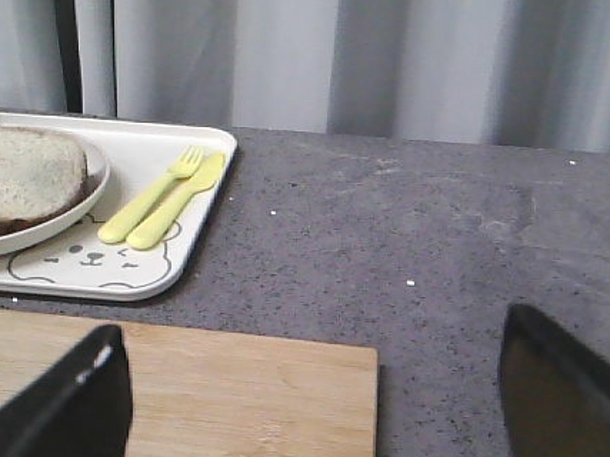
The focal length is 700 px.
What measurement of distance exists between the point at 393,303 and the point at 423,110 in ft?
1.00

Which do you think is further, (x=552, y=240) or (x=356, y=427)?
(x=552, y=240)

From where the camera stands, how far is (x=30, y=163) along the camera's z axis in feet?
1.76

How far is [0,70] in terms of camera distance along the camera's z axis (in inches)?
29.63

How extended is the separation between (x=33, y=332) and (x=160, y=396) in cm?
9.8

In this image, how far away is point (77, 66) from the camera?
74.7cm

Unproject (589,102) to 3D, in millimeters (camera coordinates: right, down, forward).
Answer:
(288, -128, 709)

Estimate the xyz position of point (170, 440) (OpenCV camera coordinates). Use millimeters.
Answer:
(-68, 106, 366)

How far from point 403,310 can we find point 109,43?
1.402ft

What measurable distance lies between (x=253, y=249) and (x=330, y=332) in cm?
11.0

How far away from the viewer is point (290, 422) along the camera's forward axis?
37.8 cm

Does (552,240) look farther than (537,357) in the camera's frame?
Yes

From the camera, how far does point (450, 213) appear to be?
1.962 ft

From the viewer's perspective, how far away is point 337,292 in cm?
50.1

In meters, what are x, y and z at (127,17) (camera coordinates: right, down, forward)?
(-0.176, -0.210, 0.689)

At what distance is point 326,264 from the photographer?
1.731 ft

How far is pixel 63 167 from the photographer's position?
21.21 inches

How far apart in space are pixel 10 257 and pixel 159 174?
0.16 metres

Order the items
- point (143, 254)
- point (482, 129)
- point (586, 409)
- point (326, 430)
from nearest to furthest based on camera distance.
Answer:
1. point (586, 409)
2. point (326, 430)
3. point (143, 254)
4. point (482, 129)

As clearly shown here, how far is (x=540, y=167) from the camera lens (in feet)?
2.22

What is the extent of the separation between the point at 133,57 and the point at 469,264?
403 millimetres

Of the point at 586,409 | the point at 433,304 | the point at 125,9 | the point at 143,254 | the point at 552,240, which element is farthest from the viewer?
the point at 125,9

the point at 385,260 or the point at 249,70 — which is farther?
the point at 249,70
